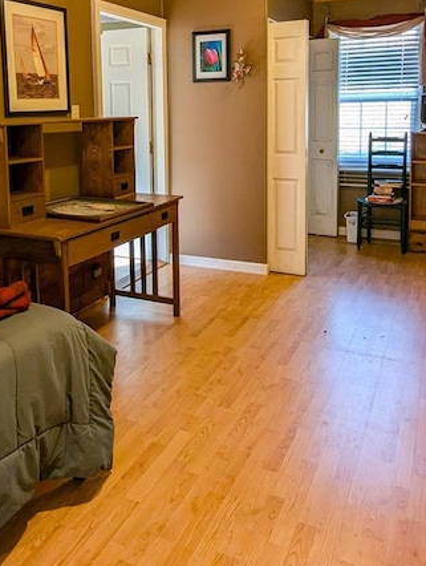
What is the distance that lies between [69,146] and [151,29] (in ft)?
4.98

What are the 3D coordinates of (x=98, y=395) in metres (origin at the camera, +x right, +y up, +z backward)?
(-0.43, -0.40, -2.13)

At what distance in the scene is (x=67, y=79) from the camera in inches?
124

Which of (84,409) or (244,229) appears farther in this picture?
(244,229)

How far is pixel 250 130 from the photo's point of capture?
13.8 feet

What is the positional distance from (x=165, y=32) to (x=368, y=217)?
2828 millimetres

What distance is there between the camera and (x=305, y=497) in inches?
83.8

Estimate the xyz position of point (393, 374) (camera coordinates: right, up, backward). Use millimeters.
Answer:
(934, -439, -2972)

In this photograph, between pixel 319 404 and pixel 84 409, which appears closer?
pixel 84 409

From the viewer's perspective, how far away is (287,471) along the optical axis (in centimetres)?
226

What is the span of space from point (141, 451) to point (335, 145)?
407 cm

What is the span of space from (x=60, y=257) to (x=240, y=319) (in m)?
1.49

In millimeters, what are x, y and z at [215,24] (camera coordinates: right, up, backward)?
(26, 2108, -4037)

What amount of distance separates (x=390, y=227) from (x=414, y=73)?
159cm

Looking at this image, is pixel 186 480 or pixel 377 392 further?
pixel 377 392

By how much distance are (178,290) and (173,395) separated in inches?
37.4

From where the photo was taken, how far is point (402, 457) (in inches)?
91.9

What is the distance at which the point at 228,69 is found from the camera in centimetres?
409

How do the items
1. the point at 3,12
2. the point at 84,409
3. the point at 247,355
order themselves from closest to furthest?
1. the point at 84,409
2. the point at 3,12
3. the point at 247,355

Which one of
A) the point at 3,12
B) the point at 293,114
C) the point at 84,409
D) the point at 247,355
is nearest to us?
the point at 84,409

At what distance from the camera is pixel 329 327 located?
3.54 m

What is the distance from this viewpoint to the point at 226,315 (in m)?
3.70

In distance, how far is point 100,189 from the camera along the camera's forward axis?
3.43 metres
